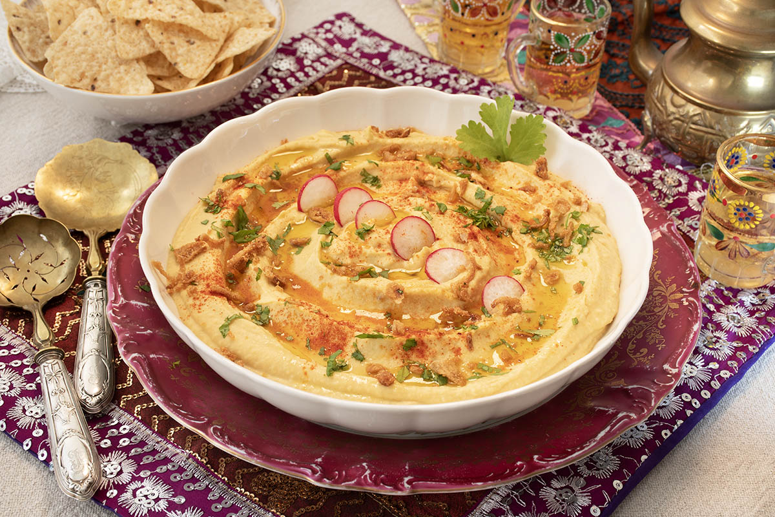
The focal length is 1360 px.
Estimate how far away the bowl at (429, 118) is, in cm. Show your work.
Edge pixels: (138, 259), (652, 259)
Real span across the view: about 25.6 cm
Apparent span = 652 - 138 = 514 px
Depth = focal length * real span / apparent span = 1360 * 25.6 / 514 = 67.7 cm
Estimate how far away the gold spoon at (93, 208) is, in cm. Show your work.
Edge pixels: (136, 150), (84, 410)
Real span across the view: about 13.8 cm
Apparent span = sqrt((136 - 84)^2 + (410 - 150)^2) = 265 px
Depth = focal length * real span / apparent span = 1360 * 13.8 / 265 = 70.8 cm
